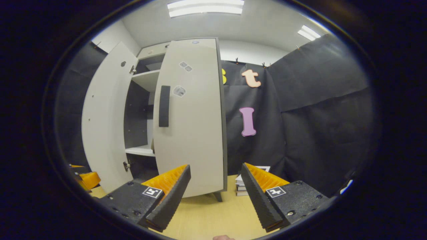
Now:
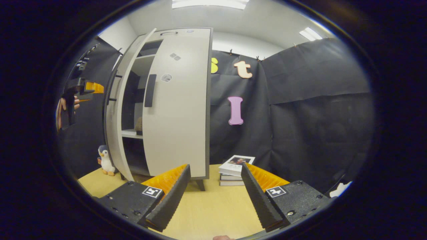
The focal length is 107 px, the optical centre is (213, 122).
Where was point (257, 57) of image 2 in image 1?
[262, 64]
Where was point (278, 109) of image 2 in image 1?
[289, 116]
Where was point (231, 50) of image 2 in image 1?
[236, 59]
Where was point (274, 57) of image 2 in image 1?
[279, 62]
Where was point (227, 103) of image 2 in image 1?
[238, 115]
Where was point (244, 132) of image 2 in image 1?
[258, 142]
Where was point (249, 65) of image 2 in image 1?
[257, 73]
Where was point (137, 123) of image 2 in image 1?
[151, 140]
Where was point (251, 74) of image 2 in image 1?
[259, 83]
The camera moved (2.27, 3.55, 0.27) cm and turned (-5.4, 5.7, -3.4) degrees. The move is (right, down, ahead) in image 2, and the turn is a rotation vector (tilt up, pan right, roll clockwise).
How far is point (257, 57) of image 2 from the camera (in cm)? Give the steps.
In image 1: (262, 64)
Lens distortion: too large to triangulate
Depth ≈ 102.4 cm
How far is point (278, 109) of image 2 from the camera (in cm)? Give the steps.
In image 1: (289, 116)
Lens distortion: too large to triangulate
Depth ≈ 91.0 cm
